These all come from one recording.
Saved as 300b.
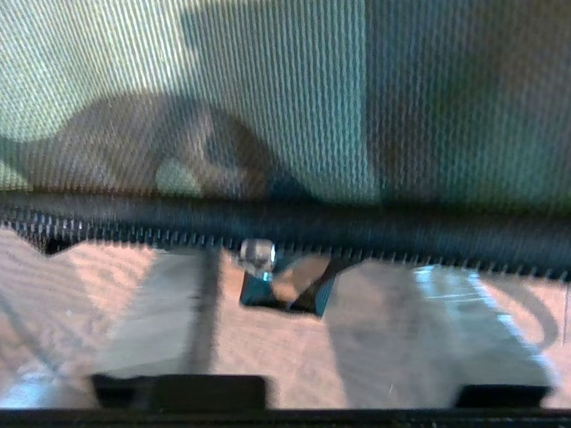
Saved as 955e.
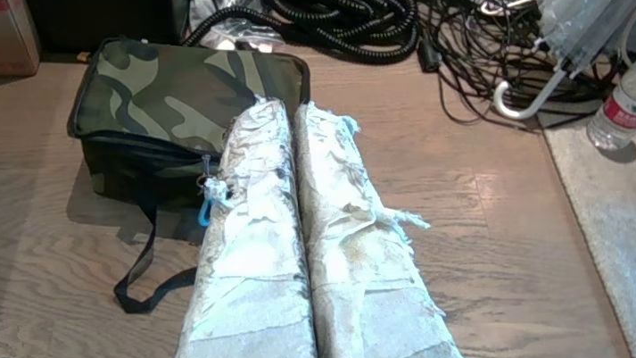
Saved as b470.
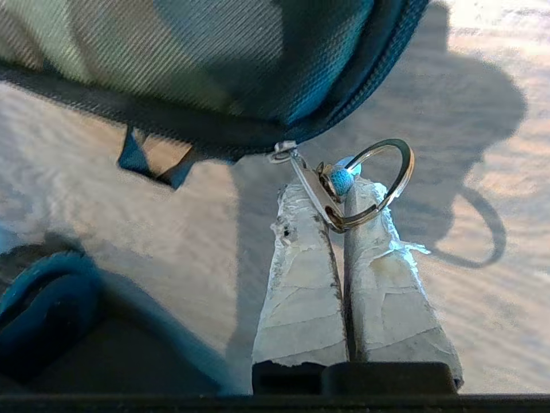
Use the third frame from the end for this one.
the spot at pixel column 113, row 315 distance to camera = 15.0 inches
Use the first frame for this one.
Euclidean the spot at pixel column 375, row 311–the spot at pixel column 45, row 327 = 15.4 inches
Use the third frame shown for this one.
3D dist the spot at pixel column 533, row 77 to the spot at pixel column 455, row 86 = 1.8 inches
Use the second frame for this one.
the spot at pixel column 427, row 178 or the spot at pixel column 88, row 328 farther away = The spot at pixel column 427, row 178
